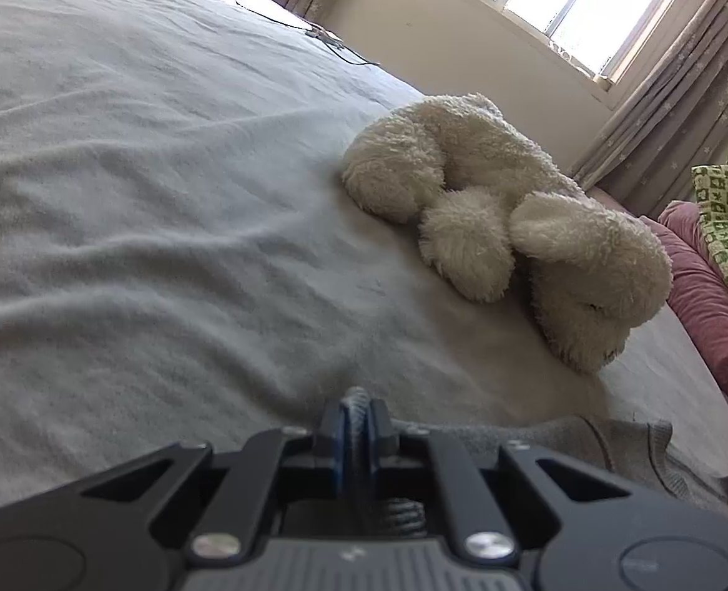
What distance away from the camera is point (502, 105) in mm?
2000

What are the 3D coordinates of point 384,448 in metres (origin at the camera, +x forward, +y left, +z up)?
(0.102, -0.005, -0.035)

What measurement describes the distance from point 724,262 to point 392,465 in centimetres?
96.7

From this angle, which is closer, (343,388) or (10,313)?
(10,313)

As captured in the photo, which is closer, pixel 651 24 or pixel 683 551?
pixel 683 551

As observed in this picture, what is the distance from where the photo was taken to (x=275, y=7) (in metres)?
1.036

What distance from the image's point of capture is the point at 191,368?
0.134 meters

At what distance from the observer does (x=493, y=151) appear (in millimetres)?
344

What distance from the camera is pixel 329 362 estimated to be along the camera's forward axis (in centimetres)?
17.3

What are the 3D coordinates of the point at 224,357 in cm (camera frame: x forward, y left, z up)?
(14.6, 4.5, -2.0)

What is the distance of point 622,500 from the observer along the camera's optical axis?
0.065 meters

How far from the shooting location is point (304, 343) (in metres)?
0.172

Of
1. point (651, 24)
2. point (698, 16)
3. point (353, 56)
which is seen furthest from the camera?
point (651, 24)

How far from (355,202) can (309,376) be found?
0.167 m

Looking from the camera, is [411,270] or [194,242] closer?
[194,242]

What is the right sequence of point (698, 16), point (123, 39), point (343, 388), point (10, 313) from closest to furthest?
point (10, 313) → point (343, 388) → point (123, 39) → point (698, 16)

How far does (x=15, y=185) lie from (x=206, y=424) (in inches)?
4.77

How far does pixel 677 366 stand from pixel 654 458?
344 millimetres

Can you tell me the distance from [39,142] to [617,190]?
2.310 m

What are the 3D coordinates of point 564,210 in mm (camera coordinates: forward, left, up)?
(289, -134, 57)

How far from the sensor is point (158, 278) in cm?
15.3

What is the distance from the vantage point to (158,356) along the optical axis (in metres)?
0.130

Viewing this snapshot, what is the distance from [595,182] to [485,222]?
198.2 cm
